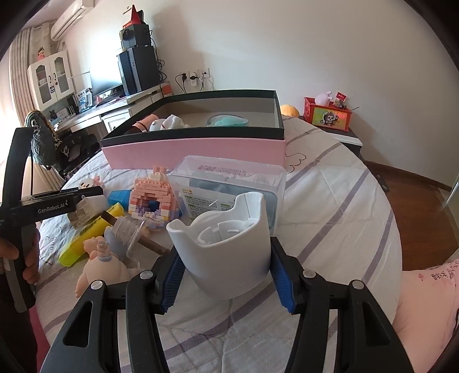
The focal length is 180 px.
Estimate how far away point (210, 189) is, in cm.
12.6
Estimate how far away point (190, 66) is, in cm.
110.6
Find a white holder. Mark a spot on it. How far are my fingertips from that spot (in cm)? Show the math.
Where the fingertips would meet: at (227, 245), depth ~ 12.9 cm
White holder: at (223, 249), depth ~ 8.0 cm
Forward = object depth - fingertip depth = 8.0 - 12.9 = -4.9 cm
Right of the fingertips ~ -0.2 cm
Down from the fingertips ~ -1.2 cm
Total distance = sqrt(forward**2 + right**2 + down**2) = sqrt((-4.9)**2 + (-0.2)**2 + (-1.2)**2) = 5.0 cm
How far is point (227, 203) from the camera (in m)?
0.127
